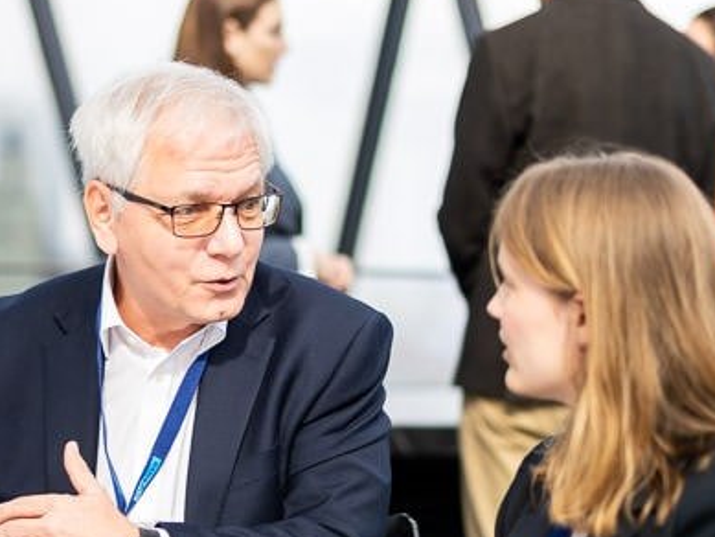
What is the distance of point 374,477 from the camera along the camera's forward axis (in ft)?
7.89

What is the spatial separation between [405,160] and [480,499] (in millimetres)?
4033

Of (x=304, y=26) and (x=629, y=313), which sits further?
(x=304, y=26)

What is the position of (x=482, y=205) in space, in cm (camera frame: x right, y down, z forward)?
(27, -13, 374)

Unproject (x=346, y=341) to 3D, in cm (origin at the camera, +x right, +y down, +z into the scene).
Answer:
(-2, 10, 246)

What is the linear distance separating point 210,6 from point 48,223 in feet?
13.1

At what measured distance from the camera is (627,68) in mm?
3753

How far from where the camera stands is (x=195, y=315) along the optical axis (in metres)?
2.35

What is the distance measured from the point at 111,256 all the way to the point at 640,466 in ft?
3.15

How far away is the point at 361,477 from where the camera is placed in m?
2.39

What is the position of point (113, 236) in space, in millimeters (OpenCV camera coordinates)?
(-345, -46, 2450)

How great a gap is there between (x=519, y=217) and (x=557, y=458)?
0.27 meters

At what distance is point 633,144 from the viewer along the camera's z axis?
12.4 feet

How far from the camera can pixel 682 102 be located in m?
3.79

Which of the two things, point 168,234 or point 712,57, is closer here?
point 168,234

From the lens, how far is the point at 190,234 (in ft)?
7.71

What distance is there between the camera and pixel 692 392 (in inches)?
73.5

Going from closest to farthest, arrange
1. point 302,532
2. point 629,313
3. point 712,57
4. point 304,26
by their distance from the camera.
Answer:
point 629,313 → point 302,532 → point 712,57 → point 304,26

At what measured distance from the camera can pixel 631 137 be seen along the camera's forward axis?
3.76 meters

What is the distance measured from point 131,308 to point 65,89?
5.01 m

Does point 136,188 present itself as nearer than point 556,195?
No

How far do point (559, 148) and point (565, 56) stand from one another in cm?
19

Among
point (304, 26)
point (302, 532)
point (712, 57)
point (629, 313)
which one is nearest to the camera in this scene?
point (629, 313)
